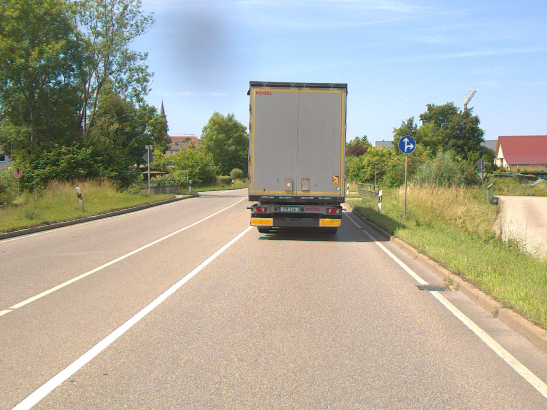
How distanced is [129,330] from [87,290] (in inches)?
110

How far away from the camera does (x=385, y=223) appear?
68.8 ft

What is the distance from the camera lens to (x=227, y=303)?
340 inches

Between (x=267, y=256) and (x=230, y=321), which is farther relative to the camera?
(x=267, y=256)

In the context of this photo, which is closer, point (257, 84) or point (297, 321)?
point (297, 321)

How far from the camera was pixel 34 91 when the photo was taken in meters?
43.5

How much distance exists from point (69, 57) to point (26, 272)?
37380 millimetres

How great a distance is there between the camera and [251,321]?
7620 mm

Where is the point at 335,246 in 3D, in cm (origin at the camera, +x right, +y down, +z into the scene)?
(150, 95, 1649)

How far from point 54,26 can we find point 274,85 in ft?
103

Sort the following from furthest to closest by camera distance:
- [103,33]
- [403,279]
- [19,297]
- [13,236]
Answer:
[103,33], [13,236], [403,279], [19,297]

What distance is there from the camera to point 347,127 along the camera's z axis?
17.2 metres

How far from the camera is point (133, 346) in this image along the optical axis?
21.1 ft

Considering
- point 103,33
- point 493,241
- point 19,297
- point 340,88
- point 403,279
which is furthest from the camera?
point 103,33

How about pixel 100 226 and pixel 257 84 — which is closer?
pixel 257 84

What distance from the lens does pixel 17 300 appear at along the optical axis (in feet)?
29.4

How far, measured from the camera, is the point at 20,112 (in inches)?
2098

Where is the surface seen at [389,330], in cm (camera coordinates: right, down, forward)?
(120, 125, 707)

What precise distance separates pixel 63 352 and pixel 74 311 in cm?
197

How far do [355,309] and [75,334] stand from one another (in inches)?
127

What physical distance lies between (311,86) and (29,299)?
32.9 ft

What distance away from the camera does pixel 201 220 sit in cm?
2601

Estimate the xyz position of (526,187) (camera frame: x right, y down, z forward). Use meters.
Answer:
(25.99, -1.70, 68.49)
